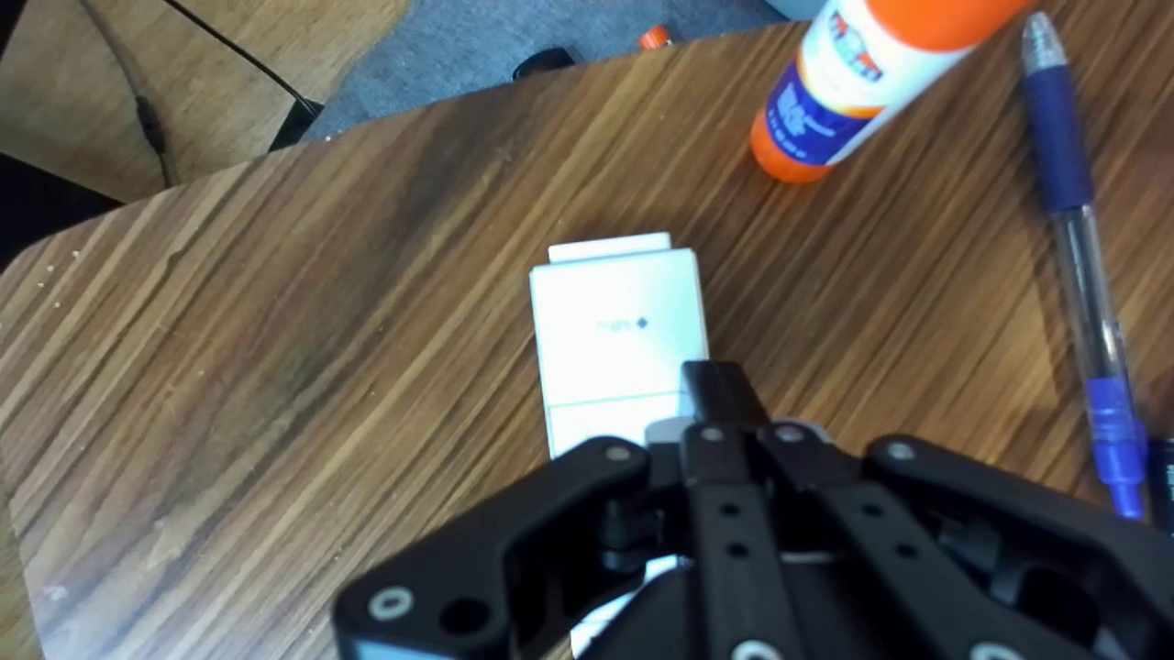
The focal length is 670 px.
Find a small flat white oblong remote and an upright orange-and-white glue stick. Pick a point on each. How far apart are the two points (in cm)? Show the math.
Small flat white oblong remote: pixel (619, 331), depth ~ 18.1 cm
Upright orange-and-white glue stick: pixel (858, 87), depth ~ 13.3 cm
Difference in the image plane ~ 6.6 cm
Depth difference = 18.1 - 13.3 = 4.8 cm
Straight-line distance = sqrt(difference in the image plane**2 + depth difference**2) = sqrt(6.6**2 + 4.8**2) = 8.2 cm
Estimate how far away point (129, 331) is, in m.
0.19
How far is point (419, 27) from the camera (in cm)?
72.3
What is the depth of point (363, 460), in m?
0.19
